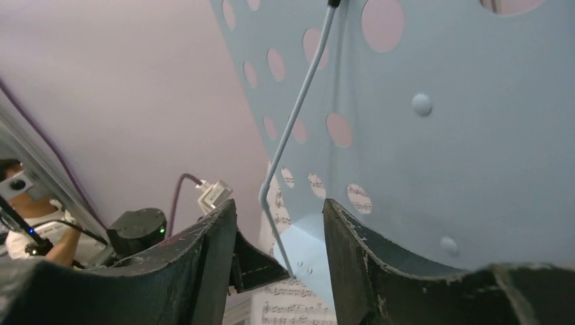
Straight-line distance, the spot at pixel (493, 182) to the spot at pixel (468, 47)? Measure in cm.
4.4 centimeters.
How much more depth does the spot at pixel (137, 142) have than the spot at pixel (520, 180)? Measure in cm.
55.4 centimeters.
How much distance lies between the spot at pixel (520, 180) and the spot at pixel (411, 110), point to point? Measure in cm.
4.0 centimeters.
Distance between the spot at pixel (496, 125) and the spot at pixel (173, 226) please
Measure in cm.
73.6 centimeters.
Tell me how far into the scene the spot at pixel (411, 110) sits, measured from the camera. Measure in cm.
10.7 centimeters.
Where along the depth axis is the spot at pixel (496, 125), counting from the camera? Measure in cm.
8.5 centimeters.
